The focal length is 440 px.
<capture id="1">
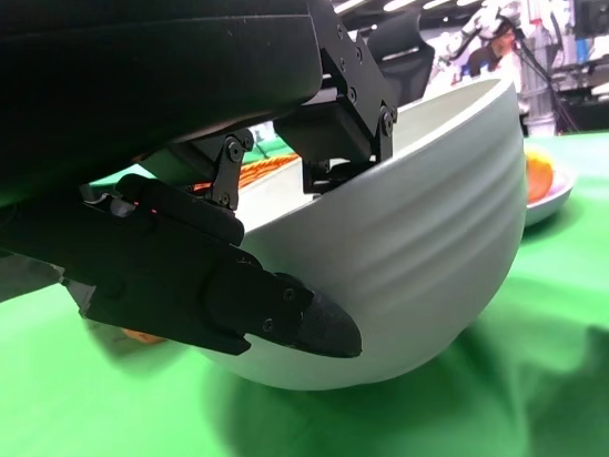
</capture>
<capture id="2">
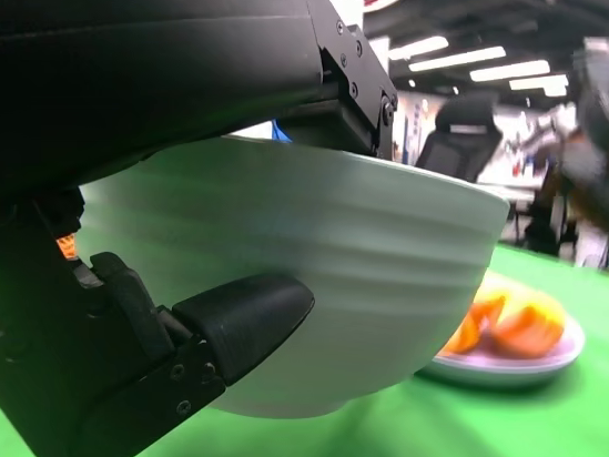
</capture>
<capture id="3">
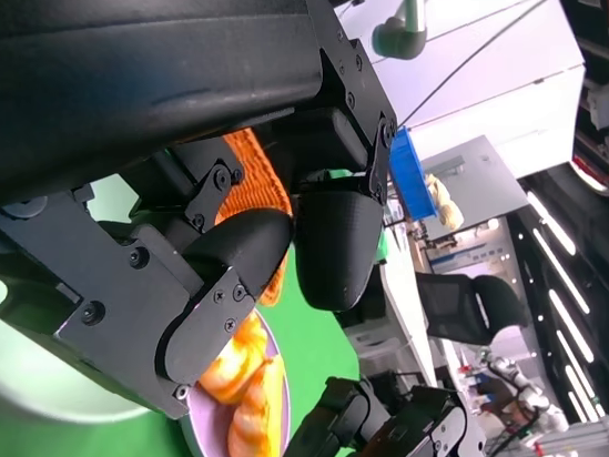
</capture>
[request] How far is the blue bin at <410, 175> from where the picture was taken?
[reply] 118 centimeters
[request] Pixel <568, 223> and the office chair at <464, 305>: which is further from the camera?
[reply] pixel <568, 223>
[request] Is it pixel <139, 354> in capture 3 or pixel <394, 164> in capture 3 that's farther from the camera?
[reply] pixel <394, 164> in capture 3
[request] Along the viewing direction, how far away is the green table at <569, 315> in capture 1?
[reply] 23 centimeters
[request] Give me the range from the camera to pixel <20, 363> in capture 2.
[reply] 7 centimeters
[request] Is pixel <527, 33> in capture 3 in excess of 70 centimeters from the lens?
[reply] yes
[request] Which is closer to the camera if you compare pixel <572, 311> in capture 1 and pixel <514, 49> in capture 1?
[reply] pixel <572, 311> in capture 1
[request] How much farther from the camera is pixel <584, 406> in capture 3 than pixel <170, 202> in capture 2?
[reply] 439 centimeters
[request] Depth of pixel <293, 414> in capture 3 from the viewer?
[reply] 58 centimeters
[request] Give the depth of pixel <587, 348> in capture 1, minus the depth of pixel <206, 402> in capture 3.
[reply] -22 centimeters
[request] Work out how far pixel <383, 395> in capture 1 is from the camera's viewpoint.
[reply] 21 centimeters
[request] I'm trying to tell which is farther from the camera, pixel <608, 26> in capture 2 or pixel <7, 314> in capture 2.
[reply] pixel <608, 26> in capture 2
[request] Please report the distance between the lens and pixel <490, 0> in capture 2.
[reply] 444 centimeters
